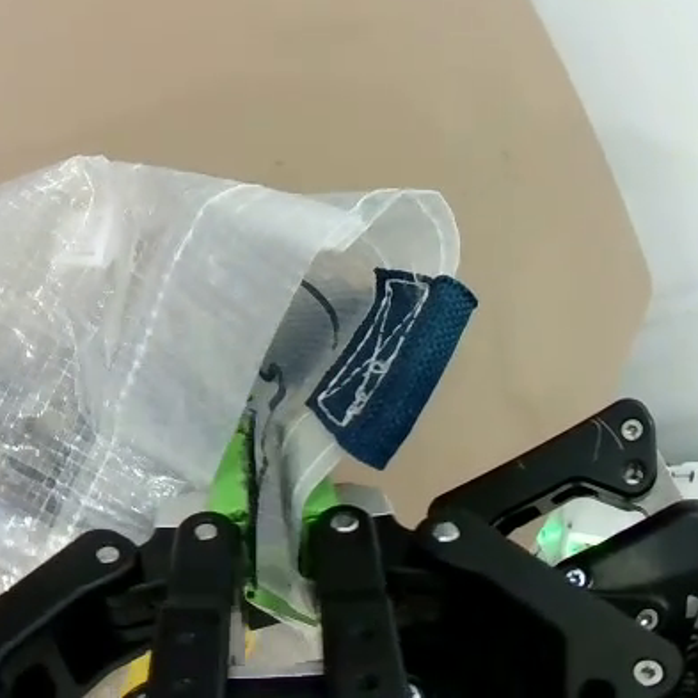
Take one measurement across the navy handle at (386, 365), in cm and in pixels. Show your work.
Actual size ≈ 4.0 cm
Endpoints: (343, 449), (432, 277)
Apparent size = √((432 − 343)² + (449 − 277)²) = 194 px
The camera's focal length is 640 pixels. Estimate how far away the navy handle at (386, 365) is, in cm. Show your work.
Depth = focal length × actual size / apparent size = 640 × 4.0 / 194 = 13.2 cm
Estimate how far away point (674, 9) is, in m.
0.90
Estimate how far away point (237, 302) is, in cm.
13.8
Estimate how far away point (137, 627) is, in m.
0.10
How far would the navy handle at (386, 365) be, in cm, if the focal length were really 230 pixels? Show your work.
Depth = focal length × actual size / apparent size = 230 × 4.0 / 194 = 4.7 cm
